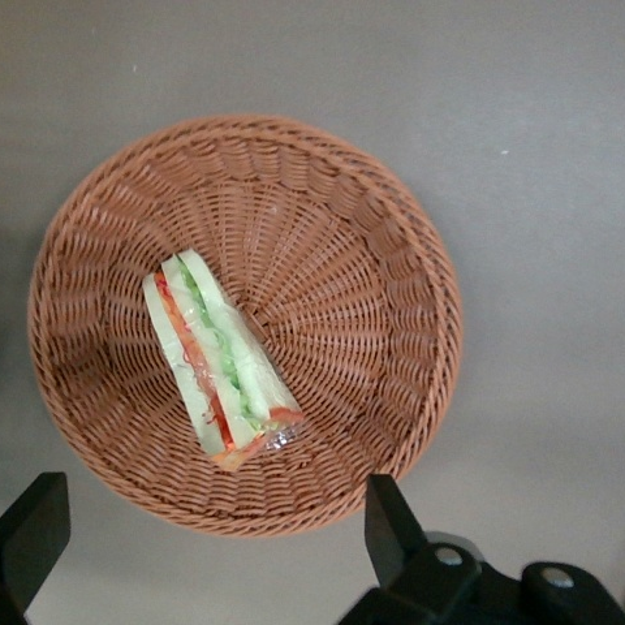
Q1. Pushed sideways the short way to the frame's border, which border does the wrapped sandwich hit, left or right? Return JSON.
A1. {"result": "left"}

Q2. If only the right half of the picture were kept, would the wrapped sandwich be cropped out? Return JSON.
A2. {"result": "yes"}

